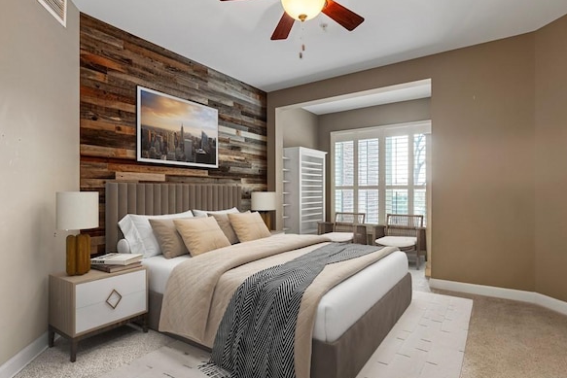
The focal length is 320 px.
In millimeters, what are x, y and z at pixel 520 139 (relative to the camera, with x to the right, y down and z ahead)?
(2602, -542, 3477)

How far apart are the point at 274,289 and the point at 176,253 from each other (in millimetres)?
1376

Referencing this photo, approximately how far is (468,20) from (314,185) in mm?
3751

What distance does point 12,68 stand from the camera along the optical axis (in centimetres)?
225

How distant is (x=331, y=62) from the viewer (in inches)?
168

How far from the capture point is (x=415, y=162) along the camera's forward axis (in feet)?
19.4

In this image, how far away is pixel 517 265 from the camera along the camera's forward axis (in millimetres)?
3518

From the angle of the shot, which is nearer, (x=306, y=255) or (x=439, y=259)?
(x=306, y=255)

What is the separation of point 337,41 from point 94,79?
8.42 ft

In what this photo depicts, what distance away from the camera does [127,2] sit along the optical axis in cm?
297

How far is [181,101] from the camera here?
405 cm

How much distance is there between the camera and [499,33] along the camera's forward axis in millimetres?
3441

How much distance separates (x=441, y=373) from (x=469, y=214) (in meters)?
2.26

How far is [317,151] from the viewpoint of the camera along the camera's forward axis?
643cm

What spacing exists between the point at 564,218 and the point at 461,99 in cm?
167

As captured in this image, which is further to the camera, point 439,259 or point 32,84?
point 439,259

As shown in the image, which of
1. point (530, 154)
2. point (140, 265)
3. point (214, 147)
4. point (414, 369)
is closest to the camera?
point (414, 369)

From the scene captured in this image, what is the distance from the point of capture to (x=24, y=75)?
2379mm

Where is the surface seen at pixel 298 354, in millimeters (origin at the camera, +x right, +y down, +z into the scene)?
(85, 946, 1858)

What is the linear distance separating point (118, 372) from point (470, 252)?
12.2ft

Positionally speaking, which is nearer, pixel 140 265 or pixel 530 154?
pixel 140 265

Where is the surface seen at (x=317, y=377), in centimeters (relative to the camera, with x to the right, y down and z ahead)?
(20, 108, 186)

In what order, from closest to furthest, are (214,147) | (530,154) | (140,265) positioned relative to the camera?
1. (140,265)
2. (530,154)
3. (214,147)
